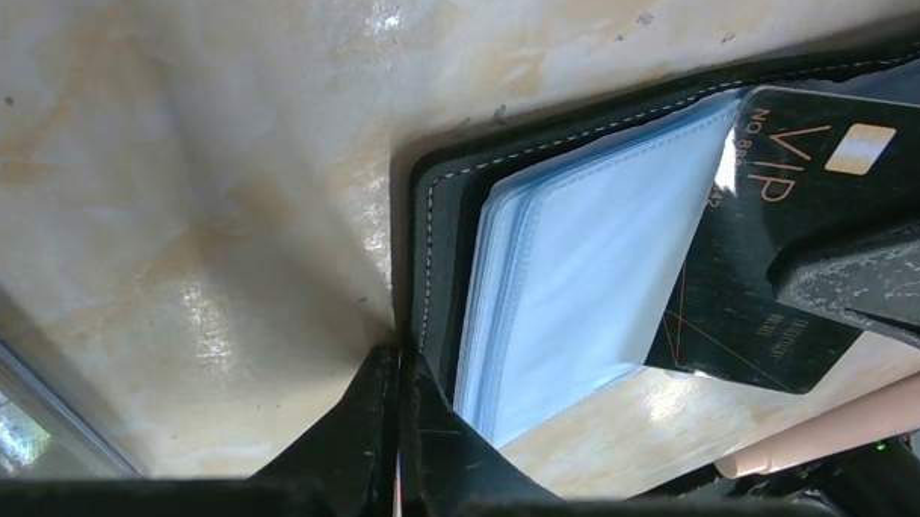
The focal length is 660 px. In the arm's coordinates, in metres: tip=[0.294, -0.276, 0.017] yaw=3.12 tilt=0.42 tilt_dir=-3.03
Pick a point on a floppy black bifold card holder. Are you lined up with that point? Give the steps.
Floppy black bifold card holder: at (458, 174)
Going straight down, the gripper lands at: (390, 358)
Gap right in the picture: about 0.009 m
Gap up in the picture: about 0.055 m
Picture right, in the arm's axes = (cos(yaw), sin(yaw)) = (cos(3.12), sin(3.12)) = (-1.000, 0.022)
Picture up, in the arm's axes = (-sin(yaw), cos(yaw)) = (-0.022, -1.000)
Move = gap right * picture right + gap up * picture up = 0.009 * (-1.000, 0.022) + 0.055 * (-0.022, -1.000) = (-0.010, -0.055) m
Target = tip + move = (0.294, -0.276) + (-0.010, -0.055) = (0.284, -0.331) m
Distance to move = sqrt((-0.010)^2 + (-0.055)^2) = 0.056 m
Lined up (within 0.02 m)? 0.056 >= 0.02, so no
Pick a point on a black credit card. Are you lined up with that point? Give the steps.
Black credit card: at (840, 162)
Going straight down, the gripper lands at: (390, 358)
Gap right in the picture: about 0.091 m
Gap up in the picture: about 0.043 m
Picture right, in the arm's axes = (cos(yaw), sin(yaw)) = (cos(3.12), sin(3.12)) = (-1.000, 0.022)
Picture up, in the arm's axes = (-sin(yaw), cos(yaw)) = (-0.022, -1.000)
Move = gap right * picture right + gap up * picture up = 0.091 * (-1.000, 0.022) + 0.043 * (-0.022, -1.000) = (-0.092, -0.041) m
Target = tip + move = (0.294, -0.276) + (-0.092, -0.041) = (0.202, -0.317) m
Distance to move = sqrt((-0.092)^2 + (-0.041)^2) = 0.101 m
Lined up (within 0.02 m)? 0.101 >= 0.02, so no
